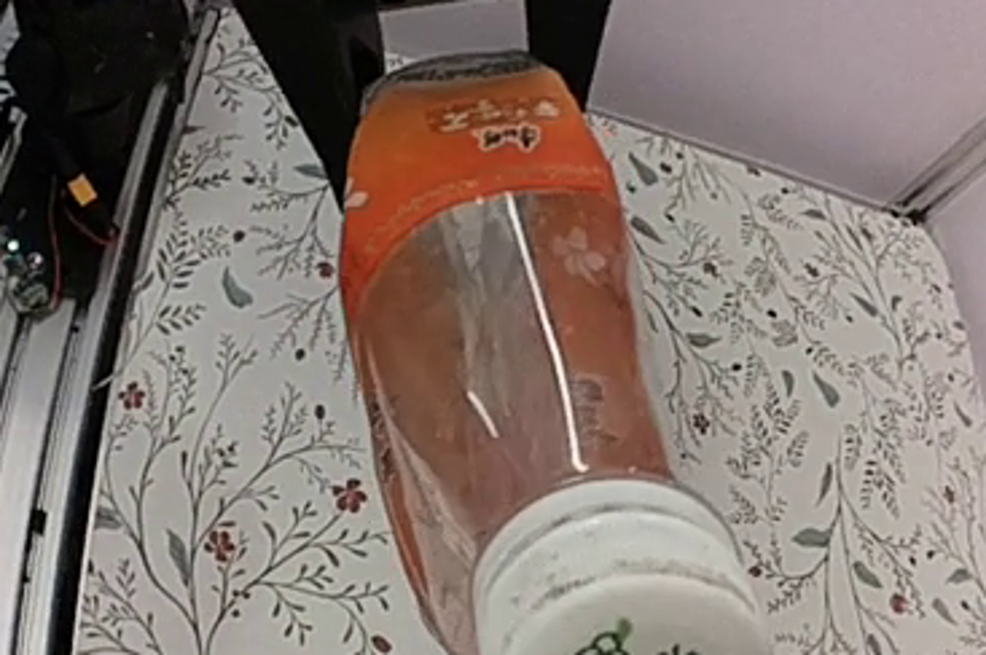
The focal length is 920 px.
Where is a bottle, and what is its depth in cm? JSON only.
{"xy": [576, 578], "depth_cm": 8.4}
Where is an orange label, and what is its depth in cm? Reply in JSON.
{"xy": [458, 132], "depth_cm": 13.2}
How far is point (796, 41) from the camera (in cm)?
74.9
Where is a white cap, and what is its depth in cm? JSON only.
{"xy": [624, 642], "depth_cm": 8.3}
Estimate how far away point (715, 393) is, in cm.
63.5
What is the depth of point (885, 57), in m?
0.767
